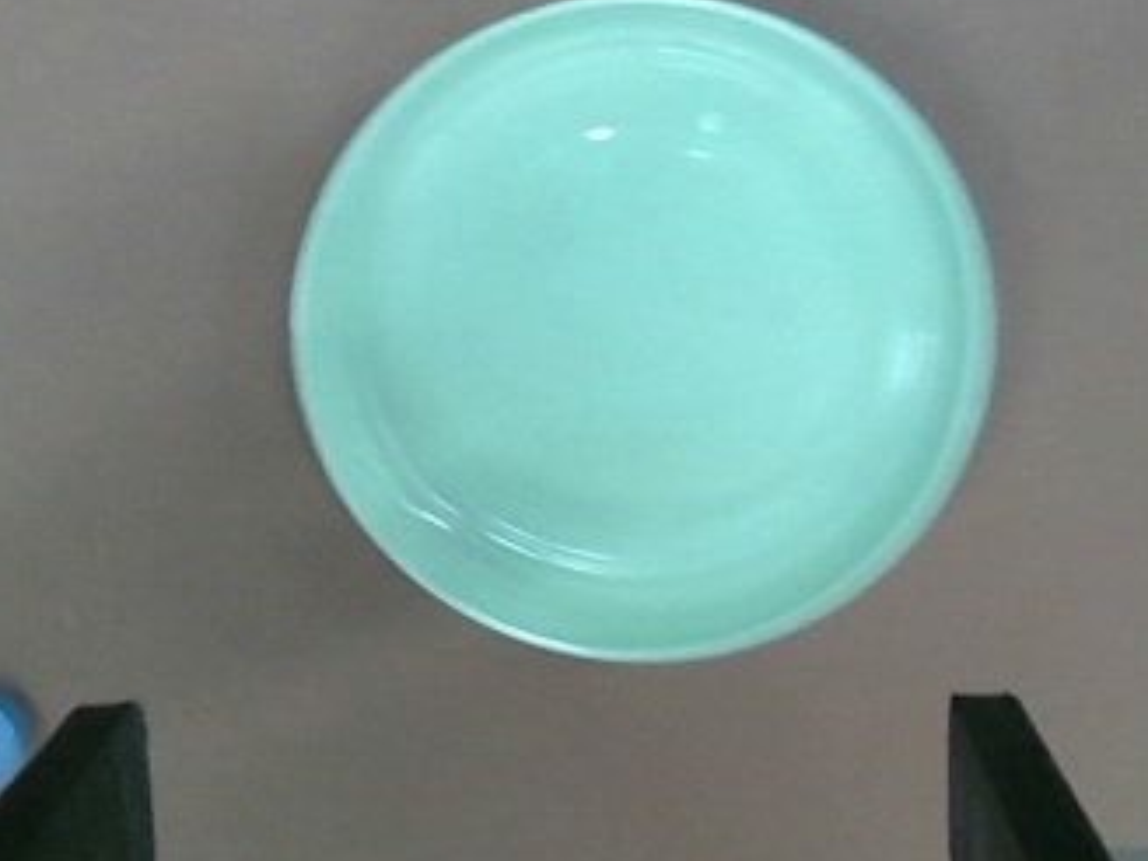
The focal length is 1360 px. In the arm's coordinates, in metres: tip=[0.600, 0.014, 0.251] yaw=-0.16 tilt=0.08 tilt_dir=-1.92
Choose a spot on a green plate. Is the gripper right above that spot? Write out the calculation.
Green plate: pixel (642, 320)
Where the gripper would land: (605, 269)
Gap right in the image ≈ 0.011 m
Gap up in the image ≈ -0.016 m
Image right, in the arm's axes = (cos(yaw), sin(yaw)) = (cos(-0.16), sin(-0.16)) = (0.987, -0.159)
Image up, in the arm's axes = (-sin(yaw), cos(yaw)) = (0.159, 0.987)
Move = gap right × image right + gap up × image up = 0.011 × (0.987, -0.159) + (-0.016) × (0.159, 0.987) = (0.008, -0.018) m
Goal = tip + move = (0.600, 0.014) + (0.008, -0.018) = (0.608, -0.004) m
Distance to move = √(0.008² + (-0.018)²) = 0.01970 m
Lined up (within 0.02 m)? 0.01970 < 0.02, so yes
